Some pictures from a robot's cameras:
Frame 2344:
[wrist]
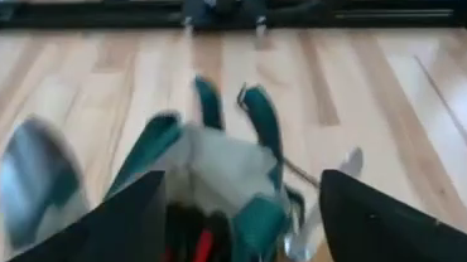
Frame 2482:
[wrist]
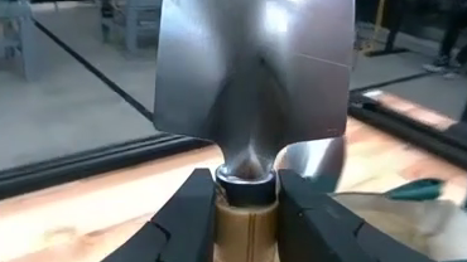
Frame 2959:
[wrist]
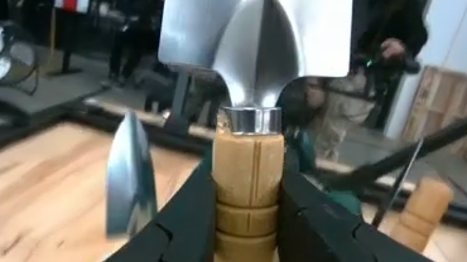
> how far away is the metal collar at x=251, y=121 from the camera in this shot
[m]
0.097
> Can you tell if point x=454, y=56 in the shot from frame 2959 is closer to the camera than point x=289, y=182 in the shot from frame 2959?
no
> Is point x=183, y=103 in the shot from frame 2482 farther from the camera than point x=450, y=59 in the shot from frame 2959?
no
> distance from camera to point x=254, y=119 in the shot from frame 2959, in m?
0.097
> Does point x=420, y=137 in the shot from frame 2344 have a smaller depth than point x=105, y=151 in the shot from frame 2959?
yes
